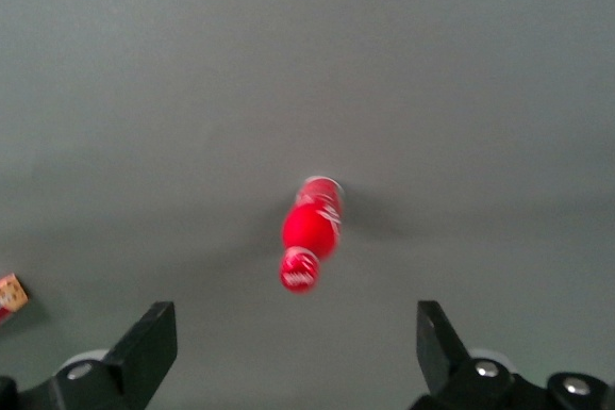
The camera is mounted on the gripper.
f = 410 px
distance from fingertips to the bottle @ 311,234: 18 cm.
